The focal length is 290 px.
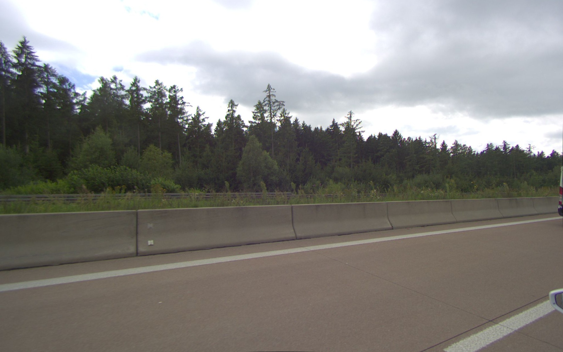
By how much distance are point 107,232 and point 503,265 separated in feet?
23.5

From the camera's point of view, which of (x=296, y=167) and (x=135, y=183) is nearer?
(x=135, y=183)

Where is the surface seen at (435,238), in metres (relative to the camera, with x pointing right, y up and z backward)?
(3.90, -1.50, -7.42)

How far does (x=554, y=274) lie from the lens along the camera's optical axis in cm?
472

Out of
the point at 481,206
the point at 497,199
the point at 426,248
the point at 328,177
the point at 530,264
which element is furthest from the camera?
the point at 328,177

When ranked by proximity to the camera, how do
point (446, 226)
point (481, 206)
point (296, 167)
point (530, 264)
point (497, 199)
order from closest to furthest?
point (530, 264), point (446, 226), point (481, 206), point (497, 199), point (296, 167)

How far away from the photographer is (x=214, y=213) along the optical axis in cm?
629

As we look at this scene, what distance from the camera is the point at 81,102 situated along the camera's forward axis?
72757 millimetres

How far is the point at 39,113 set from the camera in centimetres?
6278

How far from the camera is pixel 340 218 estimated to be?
811cm

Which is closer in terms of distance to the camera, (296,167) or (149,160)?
(149,160)

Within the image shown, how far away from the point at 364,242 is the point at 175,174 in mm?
41401

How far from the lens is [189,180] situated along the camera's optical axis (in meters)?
39.4

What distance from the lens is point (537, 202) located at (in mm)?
9032

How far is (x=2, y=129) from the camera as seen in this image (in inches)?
2190

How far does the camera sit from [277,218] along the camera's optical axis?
707 centimetres

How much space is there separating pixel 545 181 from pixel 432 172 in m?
65.8

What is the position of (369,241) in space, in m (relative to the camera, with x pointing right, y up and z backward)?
(2.03, -1.43, -6.80)

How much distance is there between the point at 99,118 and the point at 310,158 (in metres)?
50.8

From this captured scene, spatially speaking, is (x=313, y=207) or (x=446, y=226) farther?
(x=446, y=226)

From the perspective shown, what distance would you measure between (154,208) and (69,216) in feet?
4.65

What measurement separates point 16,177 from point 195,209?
120 feet

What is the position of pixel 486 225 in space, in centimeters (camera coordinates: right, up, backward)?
(680, -152, -967)
